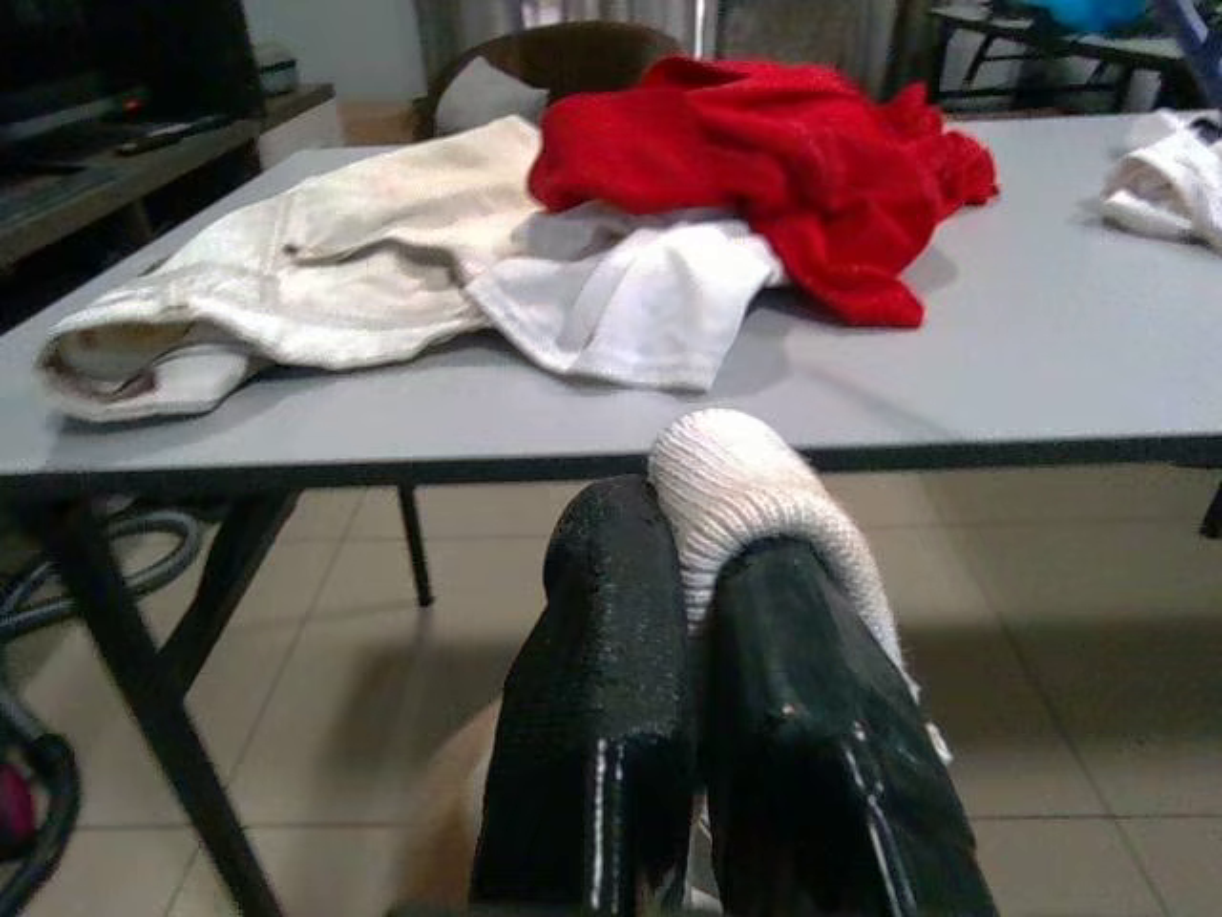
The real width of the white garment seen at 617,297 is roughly 5.9 in.
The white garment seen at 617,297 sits 15.6 in from the camera.
